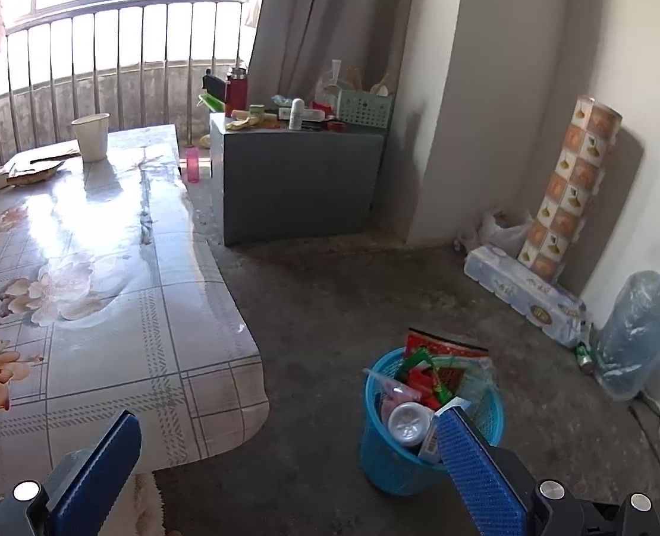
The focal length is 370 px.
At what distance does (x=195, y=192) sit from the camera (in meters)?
1.574

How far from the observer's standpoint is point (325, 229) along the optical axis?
1.339 metres

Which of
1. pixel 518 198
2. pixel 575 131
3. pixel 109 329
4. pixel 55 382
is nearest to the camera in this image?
pixel 55 382

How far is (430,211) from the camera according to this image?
4.447ft

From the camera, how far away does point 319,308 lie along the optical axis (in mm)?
1025

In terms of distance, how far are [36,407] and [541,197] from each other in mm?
1703

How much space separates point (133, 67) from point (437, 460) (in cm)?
235.4

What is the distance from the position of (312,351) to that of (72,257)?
0.653 m

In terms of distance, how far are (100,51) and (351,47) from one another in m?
1.504

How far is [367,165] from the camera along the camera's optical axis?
4.092 feet

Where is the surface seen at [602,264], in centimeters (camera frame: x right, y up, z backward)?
(107.3, 5.5, -114.1)

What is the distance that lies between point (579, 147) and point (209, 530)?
145.2cm

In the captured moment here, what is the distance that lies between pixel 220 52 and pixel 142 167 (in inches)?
71.83

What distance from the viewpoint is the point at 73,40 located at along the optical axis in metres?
1.433

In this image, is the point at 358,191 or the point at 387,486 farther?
the point at 358,191

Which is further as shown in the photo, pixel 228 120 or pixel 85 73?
pixel 85 73

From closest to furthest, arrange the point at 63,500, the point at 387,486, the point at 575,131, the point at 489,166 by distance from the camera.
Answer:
the point at 63,500
the point at 387,486
the point at 575,131
the point at 489,166

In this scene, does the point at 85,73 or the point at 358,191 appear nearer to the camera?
the point at 358,191

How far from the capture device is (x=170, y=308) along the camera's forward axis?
0.273m

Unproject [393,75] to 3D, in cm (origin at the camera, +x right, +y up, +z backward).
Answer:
(26.1, 75.9, -127.7)

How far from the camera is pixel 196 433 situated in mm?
202

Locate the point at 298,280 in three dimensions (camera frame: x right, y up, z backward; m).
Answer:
(-0.097, -0.037, -1.117)

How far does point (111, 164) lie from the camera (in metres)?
0.553
